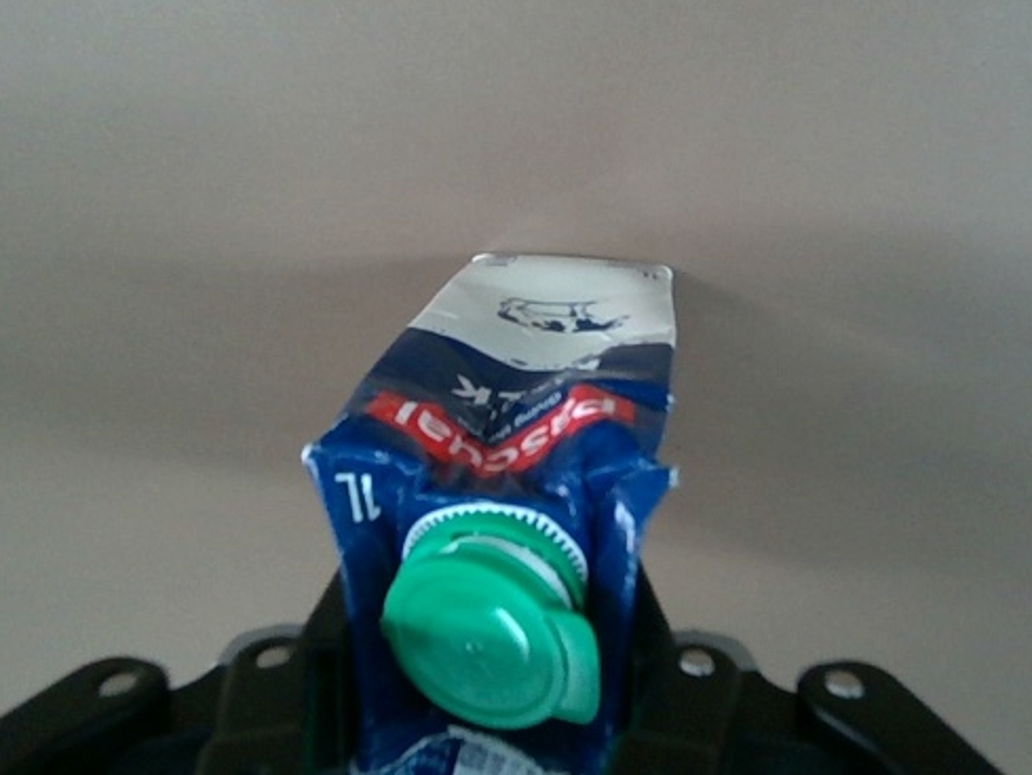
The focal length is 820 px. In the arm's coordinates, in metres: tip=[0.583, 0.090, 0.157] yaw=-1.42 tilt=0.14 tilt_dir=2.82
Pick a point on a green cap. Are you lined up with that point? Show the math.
Green cap: pixel (492, 638)
Going straight down, the gripper lands at: (502, 594)
Gap right in the image ≈ 0.003 m
Gap up in the image ≈ 0.017 m, ignoring height (the point only appears below the landing spot because of the viewpoint)
Image right, in the arm's axes = (cos(yaw), sin(yaw)) = (cos(-1.42), sin(-1.42)) = (0.150, -0.989)
Image up, in the arm's axes = (-sin(yaw), cos(yaw)) = (0.989, 0.150)
Move = gap right * image right + gap up * image up = 0.003 * (0.150, -0.989) + 0.017 * (0.989, 0.150) = (0.017, 0.000) m
Goal = tip + move = (0.583, 0.090) + (0.017, 0.000) = (0.600, 0.090) m
Distance to move = sqrt(0.017^2 + 0.000^2) = 0.017 m
Lined up (within 0.02 m)? 0.017 < 0.02, so yes
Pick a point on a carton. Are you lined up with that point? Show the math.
Carton: pixel (511, 486)
Going straight down, the gripper lands at: (502, 594)
Gap right in the image ≈ 0.004 m
Gap up in the image ≈ 0.033 m
Image right, in the arm's axes = (cos(yaw), sin(yaw)) = (cos(-1.42), sin(-1.42)) = (0.150, -0.989)
Image up, in the arm's axes = (-sin(yaw), cos(yaw)) = (0.989, 0.150)
Move = gap right * image right + gap up * image up = 0.004 * (0.150, -0.989) + 0.033 * (0.989, 0.150) = (0.033, 0.001) m
Goal = tip + move = (0.583, 0.090) + (0.033, 0.001) = (0.616, 0.091) m
Distance to move = sqrt(0.033^2 + 0.001^2) = 0.033 m
Lined up (within 0.02 m)? 0.033 >= 0.02, so no
